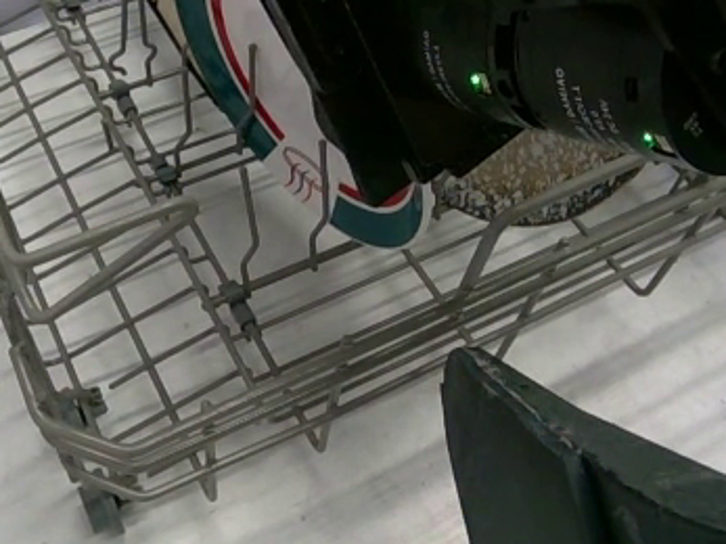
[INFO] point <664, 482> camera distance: 8.9 centimetres
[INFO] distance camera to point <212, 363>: 48.2 centimetres
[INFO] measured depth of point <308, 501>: 44.8 centimetres
